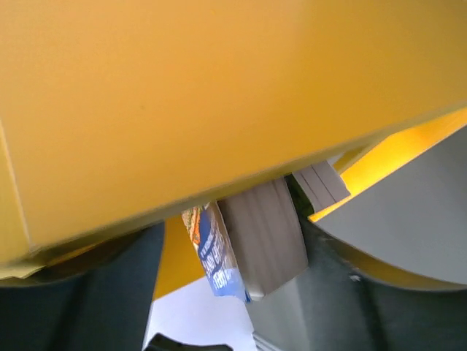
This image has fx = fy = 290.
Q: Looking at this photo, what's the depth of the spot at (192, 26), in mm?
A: 101 mm
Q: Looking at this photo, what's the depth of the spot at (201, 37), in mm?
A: 101 mm
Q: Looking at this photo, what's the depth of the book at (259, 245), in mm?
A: 108 mm
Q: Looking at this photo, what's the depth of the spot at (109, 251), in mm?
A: 91 mm
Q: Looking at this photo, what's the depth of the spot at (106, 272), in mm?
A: 79 mm
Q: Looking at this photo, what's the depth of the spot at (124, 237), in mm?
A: 103 mm
